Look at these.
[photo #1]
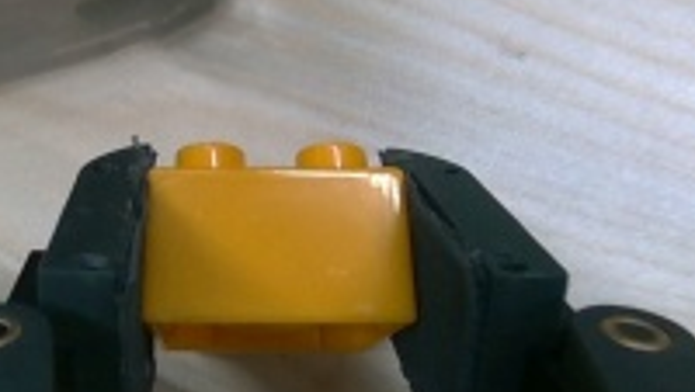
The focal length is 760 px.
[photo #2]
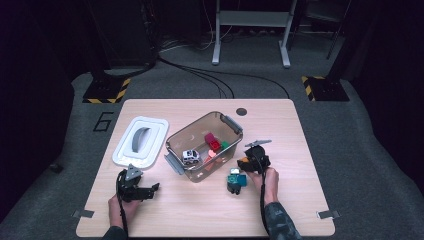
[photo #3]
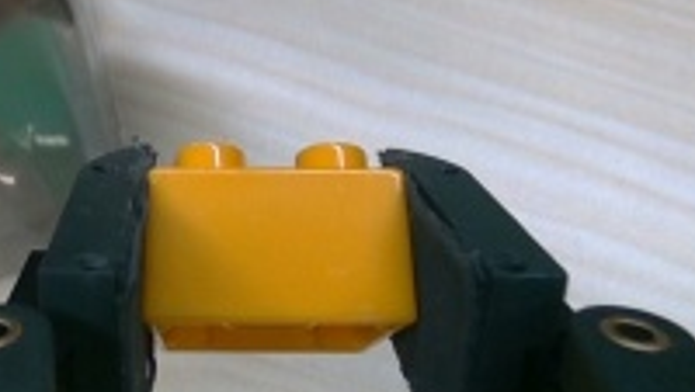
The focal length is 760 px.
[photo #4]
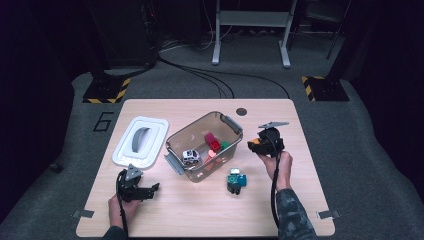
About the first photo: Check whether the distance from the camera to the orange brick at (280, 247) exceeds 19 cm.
no
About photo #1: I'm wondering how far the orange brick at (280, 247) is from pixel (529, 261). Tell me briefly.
That's roughly 2.5 cm.
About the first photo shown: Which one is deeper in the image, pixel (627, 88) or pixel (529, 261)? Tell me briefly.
That would be pixel (627, 88).
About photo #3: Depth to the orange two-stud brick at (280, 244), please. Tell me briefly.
About 8.7 cm from the camera.
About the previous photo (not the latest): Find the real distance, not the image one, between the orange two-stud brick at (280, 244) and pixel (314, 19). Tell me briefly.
~16.7 cm
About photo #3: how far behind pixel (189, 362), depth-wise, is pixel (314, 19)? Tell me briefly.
Depth difference is 4.6 cm.
